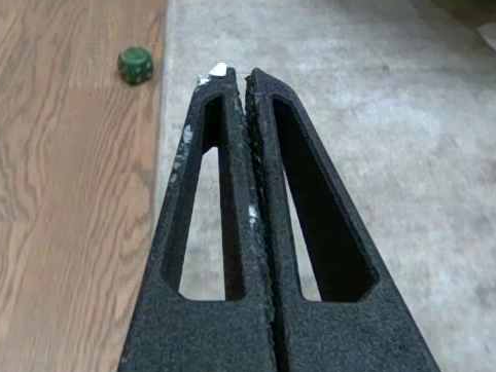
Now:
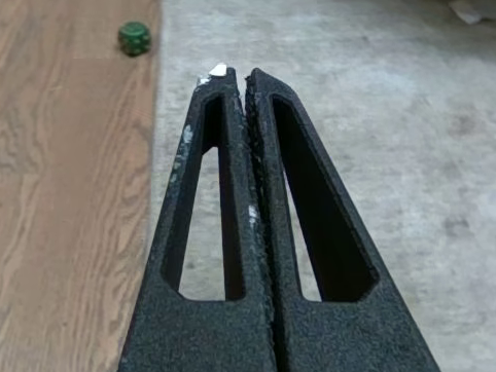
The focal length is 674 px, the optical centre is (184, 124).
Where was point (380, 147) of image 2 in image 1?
[404, 197]
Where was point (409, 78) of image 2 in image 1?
[434, 115]
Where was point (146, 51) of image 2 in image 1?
[148, 80]
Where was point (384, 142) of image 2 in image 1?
[408, 190]
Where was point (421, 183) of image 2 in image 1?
[450, 241]
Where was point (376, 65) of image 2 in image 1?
[398, 99]
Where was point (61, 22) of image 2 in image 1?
[57, 43]
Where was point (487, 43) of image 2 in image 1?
out of view
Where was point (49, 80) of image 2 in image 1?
[43, 112]
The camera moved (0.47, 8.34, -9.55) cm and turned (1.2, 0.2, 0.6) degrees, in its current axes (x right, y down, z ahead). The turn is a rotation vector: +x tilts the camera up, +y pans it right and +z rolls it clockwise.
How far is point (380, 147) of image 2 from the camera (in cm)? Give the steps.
In image 1: (404, 197)
Lens distortion: small
Corrected for the turn = (404, 197) rotated by (-1.2, -0.2, -0.6) degrees = (403, 209)
Disparity in y = 209 - 147 = 62 px
Pixels from centre = 209 - 124 = 85 px
Depth = (focal length × move down - pixels from centre × move ahead) / disparity = (674 × 8.34 - 85 × (-9.55)) / 62 = (5621.16 - (-811.75)) / 62 = 6432.91 / 62 = 103.8 cm
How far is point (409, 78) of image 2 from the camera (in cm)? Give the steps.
In image 1: (434, 115)
Lens distortion: small
Corrected for the turn = (434, 115) rotated by (-1.2, -0.2, -0.6) degrees = (431, 127)
Disparity in y = 127 - 78 = 49 px
Pixels from centre = 127 - 124 = 3 px
Depth = (focal length × move down - pixels from centre × move ahead) / disparity = (674 × 8.34 - 3 × (-9.55)) / 49 = (5621.16 - (-28.65)) / 49 = 5649.81 / 49 = 115.3 cm
